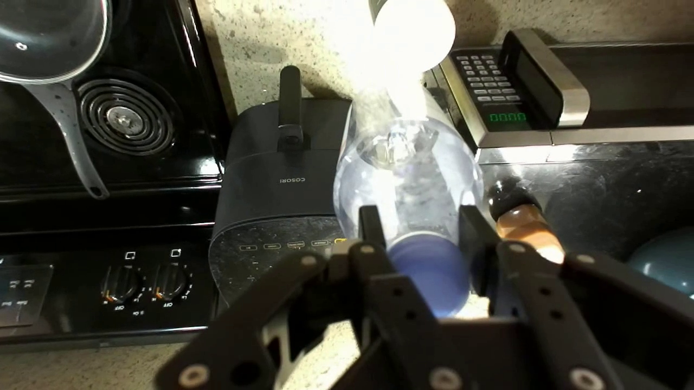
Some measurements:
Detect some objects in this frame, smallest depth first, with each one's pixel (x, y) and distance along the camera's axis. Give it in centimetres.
- white round lid: [411, 36]; 43.1 cm
- silver microwave: [601, 136]; 46.9 cm
- bottle with black cap: [517, 215]; 52.2 cm
- gray frying pan: [44, 44]; 52.5 cm
- black air fryer: [275, 199]; 53.0 cm
- teal bowl: [668, 258]; 55.4 cm
- black electric stove: [130, 266]; 61.3 cm

